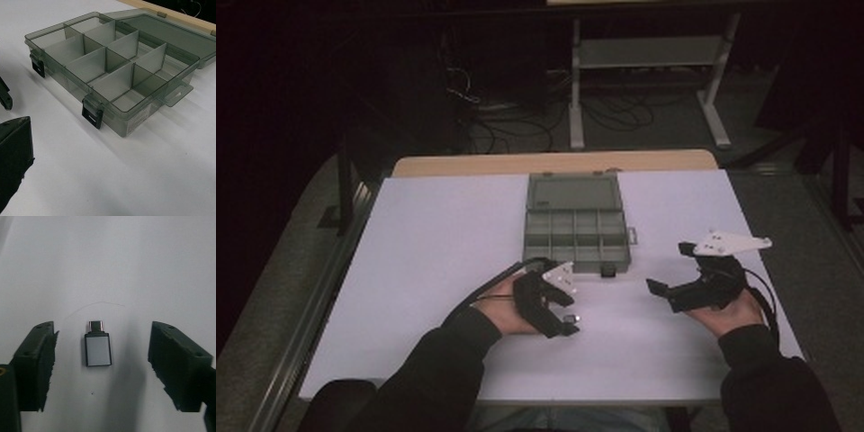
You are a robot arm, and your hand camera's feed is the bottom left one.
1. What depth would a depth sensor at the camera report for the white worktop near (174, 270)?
~0.142m
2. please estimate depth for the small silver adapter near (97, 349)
~0.111m
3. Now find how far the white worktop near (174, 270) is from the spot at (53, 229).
~0.091m
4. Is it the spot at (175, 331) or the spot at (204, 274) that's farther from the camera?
the spot at (204, 274)
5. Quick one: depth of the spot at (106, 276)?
~0.133m
